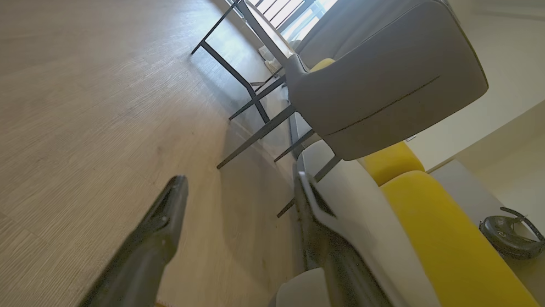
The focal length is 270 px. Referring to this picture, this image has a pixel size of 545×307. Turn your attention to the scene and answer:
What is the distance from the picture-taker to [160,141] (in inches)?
37.67

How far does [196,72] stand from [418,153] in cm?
205.0

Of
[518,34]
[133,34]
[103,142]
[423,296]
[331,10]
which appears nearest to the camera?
[103,142]

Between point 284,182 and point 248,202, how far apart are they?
48.1 centimetres

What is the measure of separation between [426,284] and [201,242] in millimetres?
952

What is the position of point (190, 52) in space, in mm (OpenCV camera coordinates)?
(-540, -664, 1709)

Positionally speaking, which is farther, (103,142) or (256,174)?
(256,174)

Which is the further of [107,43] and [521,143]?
[521,143]

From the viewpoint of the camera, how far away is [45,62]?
75.4 centimetres

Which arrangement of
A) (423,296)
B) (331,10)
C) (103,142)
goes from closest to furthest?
(103,142) → (423,296) → (331,10)

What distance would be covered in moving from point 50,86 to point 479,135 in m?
2.742

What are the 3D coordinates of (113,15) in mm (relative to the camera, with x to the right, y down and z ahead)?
(-788, -685, 1240)

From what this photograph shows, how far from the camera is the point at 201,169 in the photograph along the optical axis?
1052 millimetres

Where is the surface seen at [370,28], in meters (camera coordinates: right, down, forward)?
(1.258, -1.626, 3.554)

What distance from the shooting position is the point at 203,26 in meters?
2.336

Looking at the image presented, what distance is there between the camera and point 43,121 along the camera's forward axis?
636mm

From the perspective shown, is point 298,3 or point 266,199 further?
point 298,3

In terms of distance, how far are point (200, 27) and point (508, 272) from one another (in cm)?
252.1

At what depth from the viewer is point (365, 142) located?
3.501 feet

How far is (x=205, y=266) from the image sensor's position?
77.7cm

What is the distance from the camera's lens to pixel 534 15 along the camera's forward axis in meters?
2.966

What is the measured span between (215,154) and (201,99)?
0.388m

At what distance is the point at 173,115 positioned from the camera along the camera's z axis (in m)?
1.125
